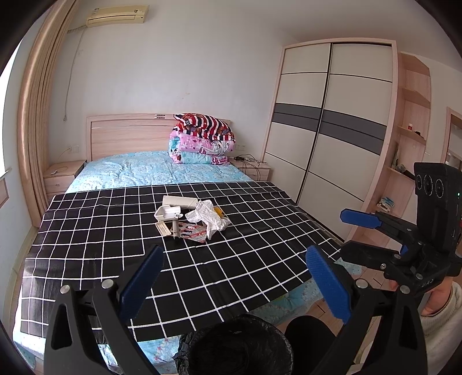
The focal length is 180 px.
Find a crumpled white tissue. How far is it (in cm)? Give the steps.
Pixel: (209, 218)
Opposite edges: (195, 206), (219, 230)
Size in the image = sqrt((219 - 195)^2 + (230 - 206)^2) = 34 px
Real size: about 7.5 cm
Depth = focal length * real size / size in the image = 180 * 7.5 / 34 = 39.7 cm
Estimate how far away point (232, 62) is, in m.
1.61
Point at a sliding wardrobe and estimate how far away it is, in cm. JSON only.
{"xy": [332, 130], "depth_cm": 148.3}
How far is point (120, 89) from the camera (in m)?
1.20
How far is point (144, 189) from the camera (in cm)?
49.8
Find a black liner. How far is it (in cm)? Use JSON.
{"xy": [240, 346], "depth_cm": 31.7}
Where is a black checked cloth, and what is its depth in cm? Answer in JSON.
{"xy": [245, 260], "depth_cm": 33.5}
